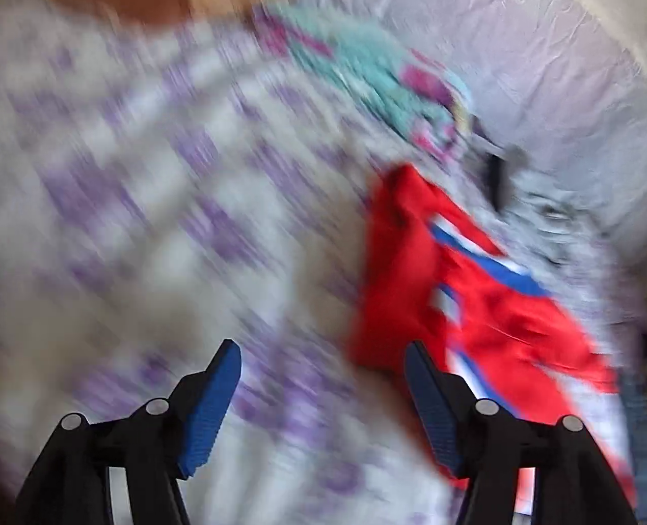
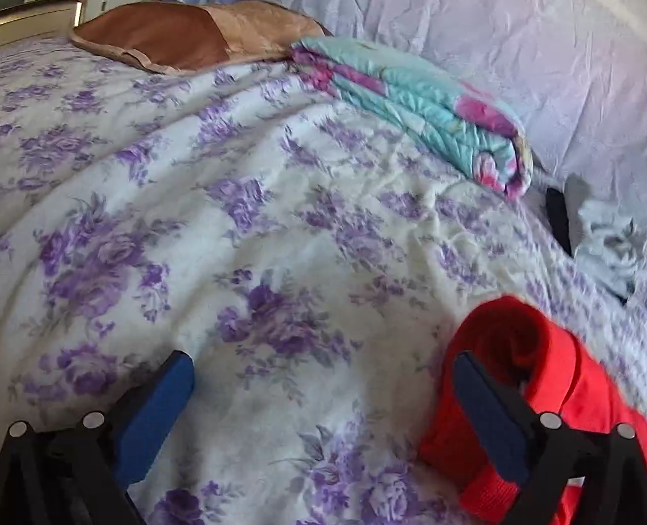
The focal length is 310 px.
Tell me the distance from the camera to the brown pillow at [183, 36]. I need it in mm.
324
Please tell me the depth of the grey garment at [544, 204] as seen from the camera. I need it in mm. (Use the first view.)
532
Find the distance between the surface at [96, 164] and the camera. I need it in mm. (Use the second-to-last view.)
147
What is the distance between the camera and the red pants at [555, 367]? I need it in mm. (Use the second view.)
95
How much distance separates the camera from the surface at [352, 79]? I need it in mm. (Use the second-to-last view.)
449
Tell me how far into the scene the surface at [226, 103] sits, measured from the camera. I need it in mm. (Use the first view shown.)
258
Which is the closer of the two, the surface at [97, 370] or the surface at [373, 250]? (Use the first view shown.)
surface at [97, 370]
